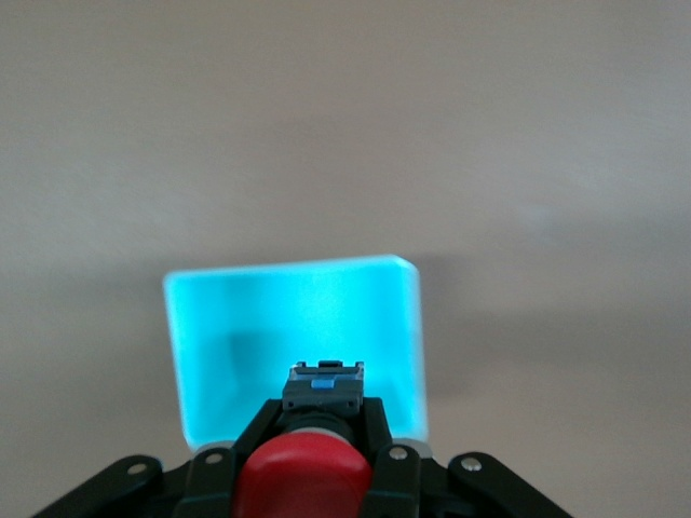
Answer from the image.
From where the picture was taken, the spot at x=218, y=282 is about 31.1 cm away.
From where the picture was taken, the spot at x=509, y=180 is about 29.9 cm away.
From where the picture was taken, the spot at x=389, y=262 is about 30.7 cm away.
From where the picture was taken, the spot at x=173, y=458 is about 33.3 cm away.
